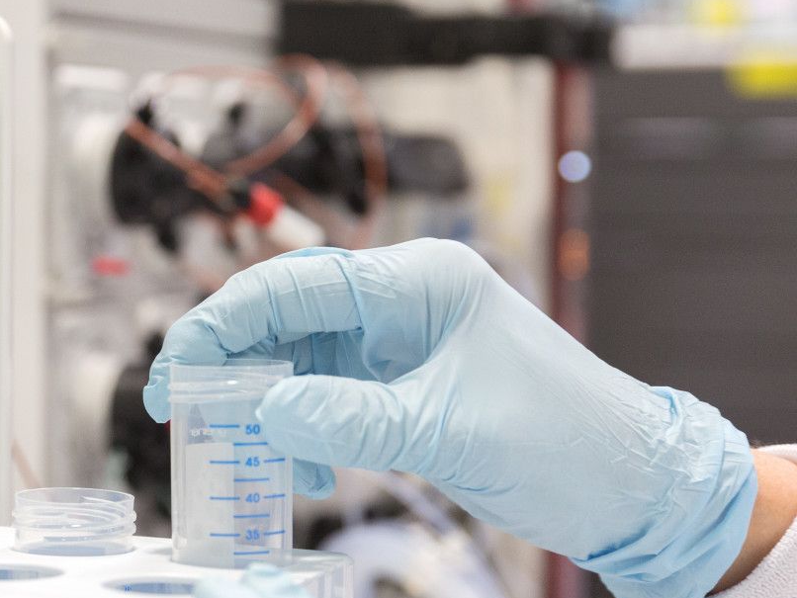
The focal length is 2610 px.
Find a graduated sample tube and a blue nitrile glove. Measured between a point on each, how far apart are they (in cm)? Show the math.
Graduated sample tube: at (226, 469), depth ≈ 60.9 cm
Blue nitrile glove: at (486, 412), depth ≈ 66.3 cm
Offset in the image plane ≈ 6.8 cm
Depth offset = 66.3 - 60.9 = 5.4 cm
Straight-line distance = √(offset in the image plane² + depth offset²) = √(6.8² + 5.4²) = 8.7 cm
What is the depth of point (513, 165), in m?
1.14
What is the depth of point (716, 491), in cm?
71.7
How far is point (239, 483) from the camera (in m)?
0.61
